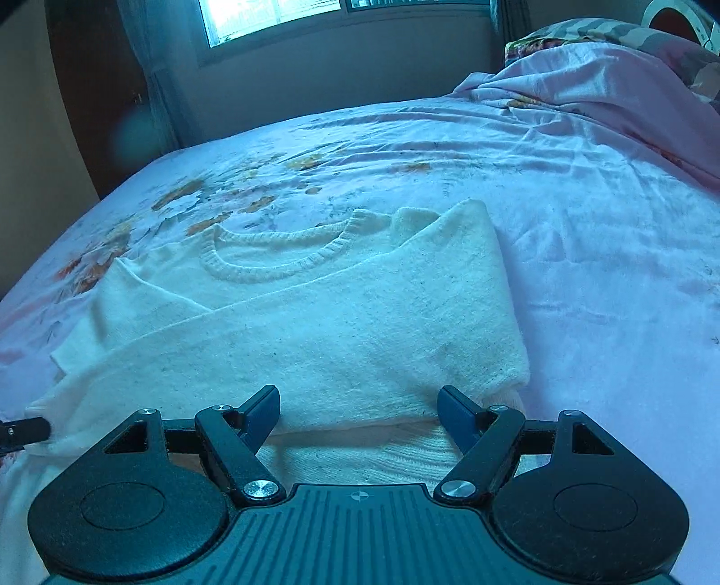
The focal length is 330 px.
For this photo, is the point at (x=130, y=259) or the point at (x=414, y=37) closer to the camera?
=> point at (x=130, y=259)
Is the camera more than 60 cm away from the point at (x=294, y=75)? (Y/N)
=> Y
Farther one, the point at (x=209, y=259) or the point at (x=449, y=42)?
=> point at (x=449, y=42)
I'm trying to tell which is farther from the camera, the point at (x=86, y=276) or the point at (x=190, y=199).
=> point at (x=190, y=199)
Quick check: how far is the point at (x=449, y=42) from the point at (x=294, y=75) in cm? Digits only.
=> 81.7
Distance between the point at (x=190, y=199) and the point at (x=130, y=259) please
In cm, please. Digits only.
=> 18.3
